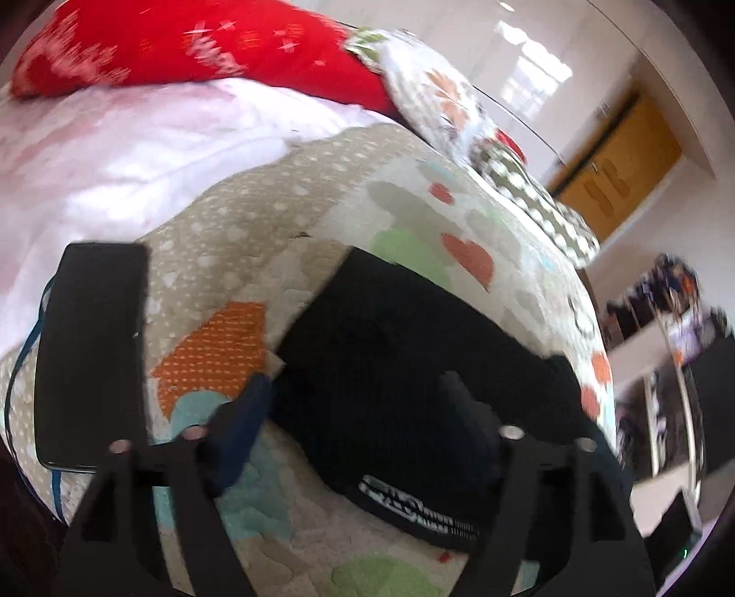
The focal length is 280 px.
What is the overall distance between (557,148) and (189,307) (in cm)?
236.2

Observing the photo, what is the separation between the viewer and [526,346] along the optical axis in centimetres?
30.0

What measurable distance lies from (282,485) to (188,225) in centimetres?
20.3

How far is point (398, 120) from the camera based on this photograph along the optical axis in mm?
583

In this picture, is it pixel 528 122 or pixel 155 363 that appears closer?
pixel 155 363

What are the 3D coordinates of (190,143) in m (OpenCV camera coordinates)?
(-0.196, -0.190, 0.262)

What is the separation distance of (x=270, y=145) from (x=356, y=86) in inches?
13.82

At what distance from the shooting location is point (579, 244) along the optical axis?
562mm

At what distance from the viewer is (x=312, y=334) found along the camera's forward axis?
0.190 m

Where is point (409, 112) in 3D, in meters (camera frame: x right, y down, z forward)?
(0.125, -0.416, 0.517)

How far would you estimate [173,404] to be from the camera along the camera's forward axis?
0.128 meters

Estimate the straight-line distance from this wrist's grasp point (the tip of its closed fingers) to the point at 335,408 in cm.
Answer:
4.3

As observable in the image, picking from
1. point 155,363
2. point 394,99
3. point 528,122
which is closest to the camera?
point 155,363

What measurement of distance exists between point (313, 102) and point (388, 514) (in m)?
0.596

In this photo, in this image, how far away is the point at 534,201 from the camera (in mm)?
565

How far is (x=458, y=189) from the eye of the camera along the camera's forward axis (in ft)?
1.484

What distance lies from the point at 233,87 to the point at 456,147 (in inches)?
19.45

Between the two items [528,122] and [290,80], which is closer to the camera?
[290,80]

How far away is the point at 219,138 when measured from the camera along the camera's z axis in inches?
11.29

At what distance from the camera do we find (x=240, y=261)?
0.666ft

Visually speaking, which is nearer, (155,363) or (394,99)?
(155,363)

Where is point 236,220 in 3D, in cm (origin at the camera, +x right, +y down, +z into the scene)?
(-10.0, -6.9, 22.3)

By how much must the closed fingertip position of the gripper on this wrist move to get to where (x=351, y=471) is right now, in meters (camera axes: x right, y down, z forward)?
(-0.001, 0.063, 0.011)

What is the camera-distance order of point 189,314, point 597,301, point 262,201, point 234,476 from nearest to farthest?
point 234,476, point 189,314, point 262,201, point 597,301

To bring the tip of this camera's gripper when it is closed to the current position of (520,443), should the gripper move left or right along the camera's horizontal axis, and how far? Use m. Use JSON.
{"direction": "right", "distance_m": 0.048}

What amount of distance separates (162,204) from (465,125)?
0.686 metres

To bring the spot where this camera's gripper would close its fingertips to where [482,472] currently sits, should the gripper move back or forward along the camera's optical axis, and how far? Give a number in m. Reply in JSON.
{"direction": "back", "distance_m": 0.068}
